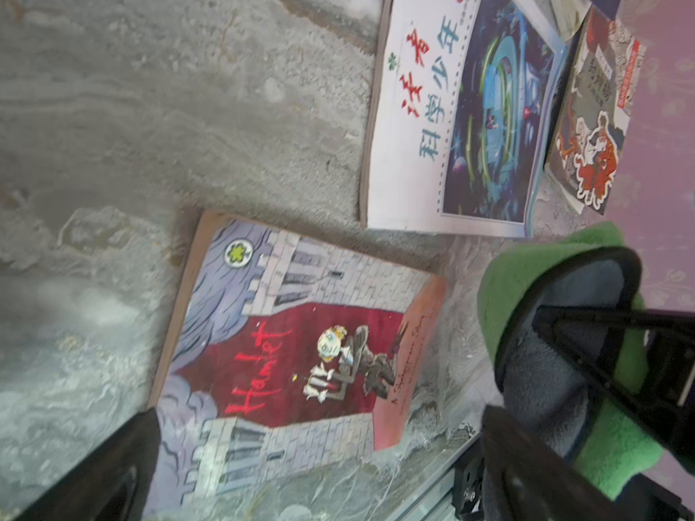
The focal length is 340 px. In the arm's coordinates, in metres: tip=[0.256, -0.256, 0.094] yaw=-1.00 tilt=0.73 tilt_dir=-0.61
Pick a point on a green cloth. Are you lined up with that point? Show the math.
Green cloth: at (618, 453)
Where the gripper would land if lowered straight down: (214, 325)
Gap right in the image ≈ 0.175 m
Gap up in the image ≈ -0.081 m
Image right, in the arm's axes = (cos(yaw), sin(yaw)) = (cos(-1.00), sin(-1.00)) = (0.540, -0.841)
Image up, in the arm's axes = (-sin(yaw), cos(yaw)) = (0.841, 0.540)
Move = gap right * image right + gap up * image up = 0.175 * (0.540, -0.841) + (-0.081) * (0.841, 0.540) = (0.026, -0.191) m
Target = tip + move = (0.256, -0.256) + (0.026, -0.191) = (0.282, -0.447) m
Distance to move = sqrt(0.026^2 + (-0.191)^2) = 0.193 m
Lined up (within 0.02 m)? 0.193 >= 0.02, so no
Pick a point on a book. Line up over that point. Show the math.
Book: at (302, 322)
Where the gripper would land if lowered straight down: (214, 325)
Gap right in the image ≈ 0.048 m
Gap up in the image ≈ -0.012 m
Image right, in the arm's axes = (cos(yaw), sin(yaw)) = (cos(-1.00), sin(-1.00)) = (0.540, -0.841)
Image up, in the arm's axes = (-sin(yaw), cos(yaw)) = (0.841, 0.540)
Move = gap right * image right + gap up * image up = 0.048 * (0.540, -0.841) + (-0.012) * (0.841, 0.540) = (0.016, -0.047) m
Target = tip + move = (0.256, -0.256) + (0.016, -0.047) = (0.272, -0.303) m
Distance to move = sqrt(0.016^2 + (-0.047)^2) = 0.050 m
Lined up to begin with (within 0.02 m)? 0.050 >= 0.02, so no
